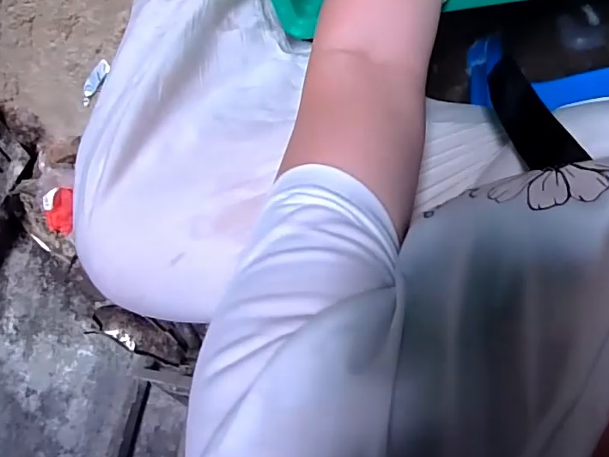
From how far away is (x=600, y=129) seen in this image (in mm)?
269

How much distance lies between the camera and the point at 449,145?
0.37 m

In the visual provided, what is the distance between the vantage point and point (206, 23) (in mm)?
402

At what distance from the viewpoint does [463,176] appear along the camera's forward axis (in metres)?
0.35

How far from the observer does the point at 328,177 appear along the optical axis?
252 millimetres
